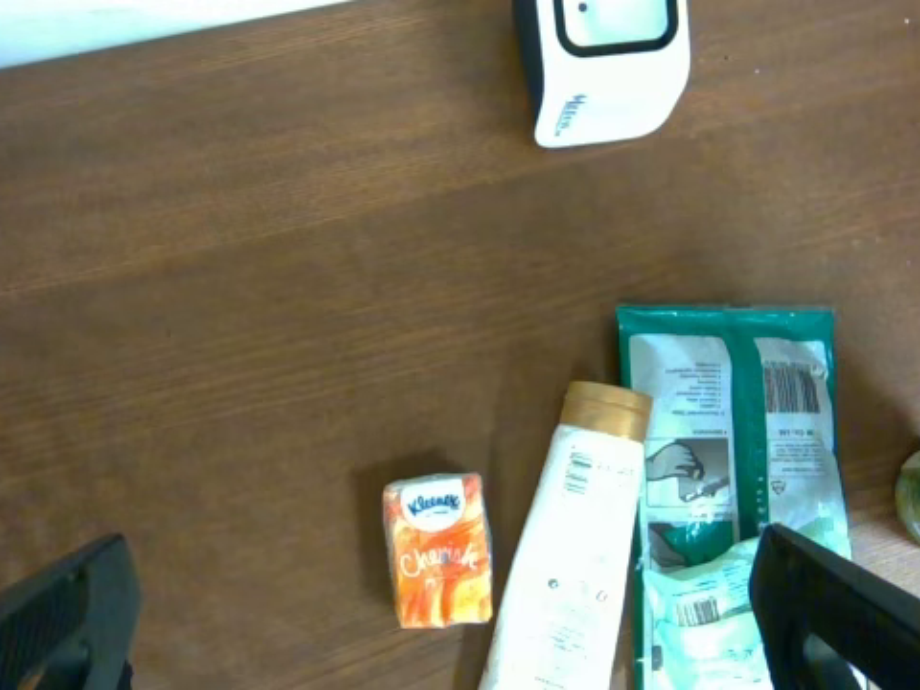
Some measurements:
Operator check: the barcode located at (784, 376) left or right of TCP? right
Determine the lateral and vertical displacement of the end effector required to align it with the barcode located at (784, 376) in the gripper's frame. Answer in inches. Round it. 8 inches right; 4 inches down
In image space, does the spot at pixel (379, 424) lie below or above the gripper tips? above
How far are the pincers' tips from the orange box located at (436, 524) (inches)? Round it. 10 inches
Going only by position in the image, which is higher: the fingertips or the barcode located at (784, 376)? the barcode located at (784, 376)
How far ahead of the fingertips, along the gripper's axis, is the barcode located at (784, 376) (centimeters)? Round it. 26 centimeters
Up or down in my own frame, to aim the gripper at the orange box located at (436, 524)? down
